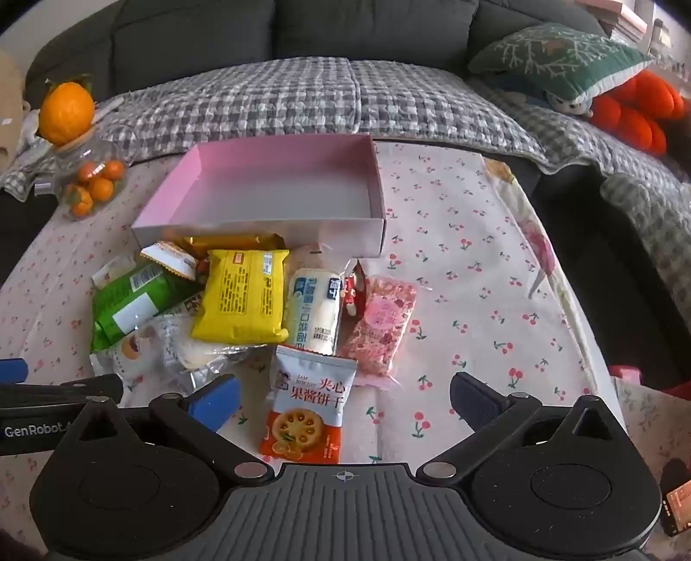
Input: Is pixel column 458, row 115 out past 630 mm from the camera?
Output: No
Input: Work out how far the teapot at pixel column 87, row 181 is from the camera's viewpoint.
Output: 356 mm
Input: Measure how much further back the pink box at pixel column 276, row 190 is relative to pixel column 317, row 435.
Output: 199 mm
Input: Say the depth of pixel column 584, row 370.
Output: 222 mm
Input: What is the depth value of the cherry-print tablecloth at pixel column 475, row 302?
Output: 271 mm
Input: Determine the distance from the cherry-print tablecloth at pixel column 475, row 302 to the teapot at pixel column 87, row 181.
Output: 556 mm
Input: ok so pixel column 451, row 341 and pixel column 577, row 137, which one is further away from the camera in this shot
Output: Pixel column 577, row 137
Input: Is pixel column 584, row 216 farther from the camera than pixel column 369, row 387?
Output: Yes
